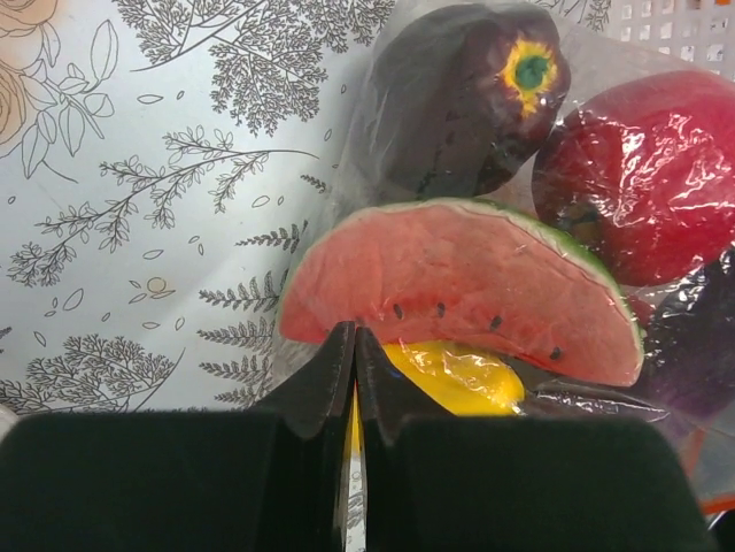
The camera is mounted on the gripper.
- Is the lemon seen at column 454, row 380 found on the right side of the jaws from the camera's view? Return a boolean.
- True
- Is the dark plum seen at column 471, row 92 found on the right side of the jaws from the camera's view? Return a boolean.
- True
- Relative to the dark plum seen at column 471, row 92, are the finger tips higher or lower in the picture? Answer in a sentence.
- In the picture, the finger tips appear lower than the dark plum seen at column 471, row 92.
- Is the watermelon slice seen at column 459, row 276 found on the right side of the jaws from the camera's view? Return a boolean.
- True
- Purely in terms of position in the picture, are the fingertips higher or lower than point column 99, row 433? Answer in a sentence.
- In the picture, the fingertips appear higher than point column 99, row 433.
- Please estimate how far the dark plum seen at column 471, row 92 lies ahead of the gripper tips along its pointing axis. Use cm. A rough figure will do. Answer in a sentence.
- The approach-axis offset between the TCP and the dark plum seen at column 471, row 92 is 6 cm.
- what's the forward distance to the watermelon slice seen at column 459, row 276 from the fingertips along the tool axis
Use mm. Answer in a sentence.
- Measured along the approach axis, the fingertips are short of the watermelon slice seen at column 459, row 276 by 30 mm.
